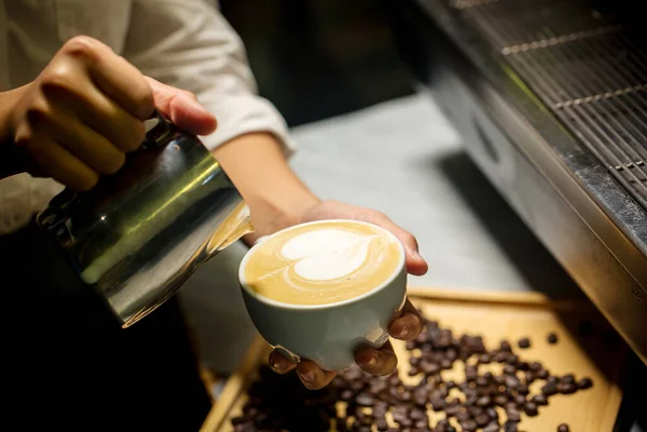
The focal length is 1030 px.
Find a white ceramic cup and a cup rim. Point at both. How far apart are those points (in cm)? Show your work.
White ceramic cup: pixel (329, 320), depth ~ 62.6 cm
Cup rim: pixel (320, 306), depth ~ 61.9 cm
Gap across the image ~ 1.0 cm
Depth gap = 62.6 - 61.9 = 0.7 cm
Distance = sqrt(gap across the image**2 + depth gap**2) = sqrt(1.0**2 + 0.7**2) = 1.2 cm
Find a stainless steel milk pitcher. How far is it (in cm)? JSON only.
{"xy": [149, 221], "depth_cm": 61.1}
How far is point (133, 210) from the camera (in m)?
0.605
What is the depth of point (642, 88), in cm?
82.8
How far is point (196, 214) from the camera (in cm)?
62.4
